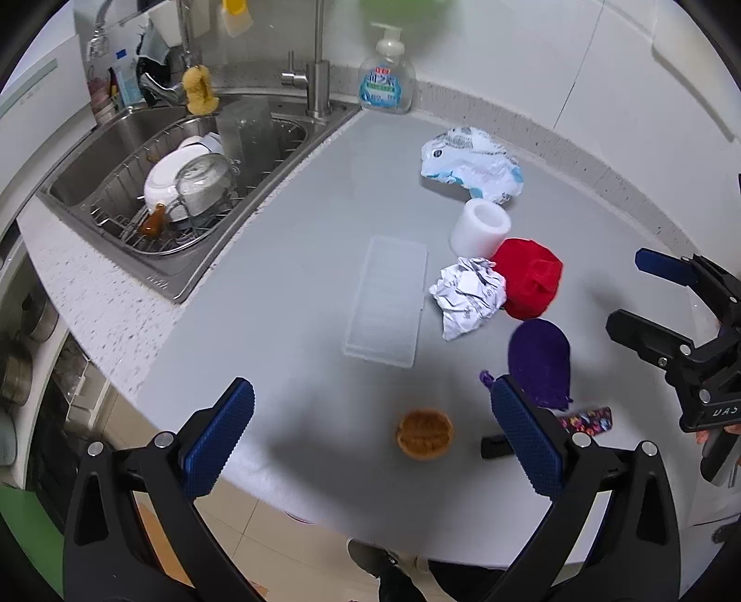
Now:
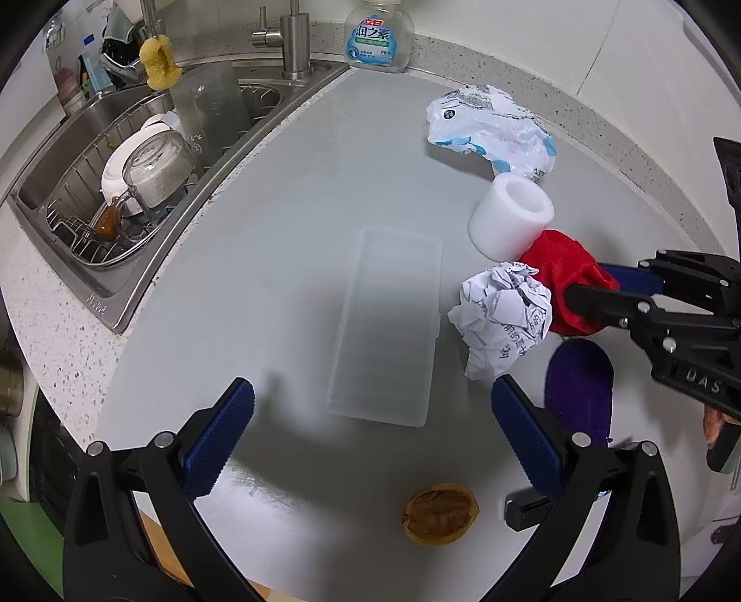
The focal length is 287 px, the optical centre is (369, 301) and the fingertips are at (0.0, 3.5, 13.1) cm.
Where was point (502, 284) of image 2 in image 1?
[465, 267]
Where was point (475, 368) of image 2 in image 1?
[448, 328]
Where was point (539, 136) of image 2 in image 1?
[508, 167]
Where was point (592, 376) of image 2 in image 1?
[550, 349]
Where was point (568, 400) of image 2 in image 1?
[528, 363]
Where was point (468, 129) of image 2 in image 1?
[451, 165]
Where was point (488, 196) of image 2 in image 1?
[462, 215]
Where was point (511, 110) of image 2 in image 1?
[487, 148]
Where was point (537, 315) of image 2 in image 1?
[490, 290]
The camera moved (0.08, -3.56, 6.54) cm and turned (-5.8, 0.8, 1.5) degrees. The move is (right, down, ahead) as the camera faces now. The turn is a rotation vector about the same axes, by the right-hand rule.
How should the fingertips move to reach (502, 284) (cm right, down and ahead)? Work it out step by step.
Same point in image 1: (465, 267)
Lens distortion: small
Without the rotation = (465, 267) rotated by (5.8, -0.8, -1.5) degrees = (461, 235)
Shift in y = 235 - 284 = -49 px
Pixels from centre = 235 - 301 = -66 px
Depth = (focal length · move down - pixels from centre · move ahead) / shift = (287 · (-3.56) - (-66) · 6.54) / (-49) = (-1021.72 - (-431.64)) / (-49) = -590.08 / (-49) = 12.0 cm
Right of the camera ≈ 6.1 cm
Down from the camera ≈ -0.8 cm
From the fingertips = (right, down, depth) - fingertips = (6.1, -0.8, 12.0) - (0.0, 3.5, 13.1) = (6.1, -4.3, -1.1) cm
Between the fingers? no
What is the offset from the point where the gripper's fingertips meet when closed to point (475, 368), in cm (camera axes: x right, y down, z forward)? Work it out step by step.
Same point in image 1: (448, 328)
Lens distortion: small
Without the rotation = (448, 328) rotated by (5.8, -0.8, -1.5) degrees = (444, 297)
Shift in y = 297 - 368 = -71 px
Pixels from centre = 297 - 301 = -4 px
Depth = (focal length · move down - pixels from centre · move ahead) / shift = (287 · (-3.56) - (-4) · 6.54) / (-71) = (-1021.72 - (-26.16)) / (-71) = -995.56 / (-71) = 14.0 cm
Right of the camera ≈ 5.6 cm
Down from the camera ≈ 3.5 cm
From the fingertips = (right, down, depth) - fingertips = (5.6, 3.5, 14.0) - (0.0, 3.5, 13.1) = (5.6, 0.0, 0.9) cm
Between the fingers? no
